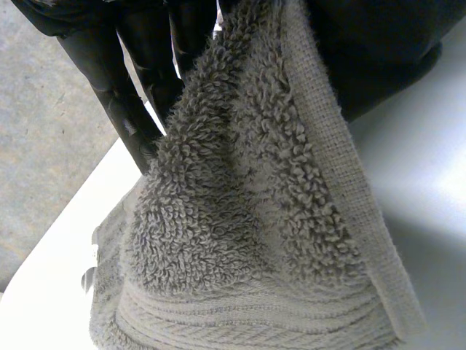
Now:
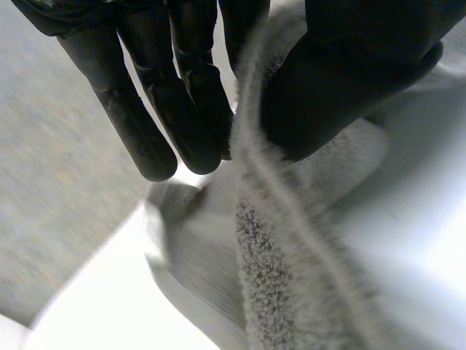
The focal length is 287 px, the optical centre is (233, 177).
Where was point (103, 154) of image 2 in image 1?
[43, 133]
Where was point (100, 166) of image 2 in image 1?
[42, 144]
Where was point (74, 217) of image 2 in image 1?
[26, 194]
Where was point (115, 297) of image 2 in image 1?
[69, 257]
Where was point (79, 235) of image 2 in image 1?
[34, 209]
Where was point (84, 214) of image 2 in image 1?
[35, 189]
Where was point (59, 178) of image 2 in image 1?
[3, 159]
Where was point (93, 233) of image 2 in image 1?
[48, 206]
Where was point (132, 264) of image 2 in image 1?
[82, 229]
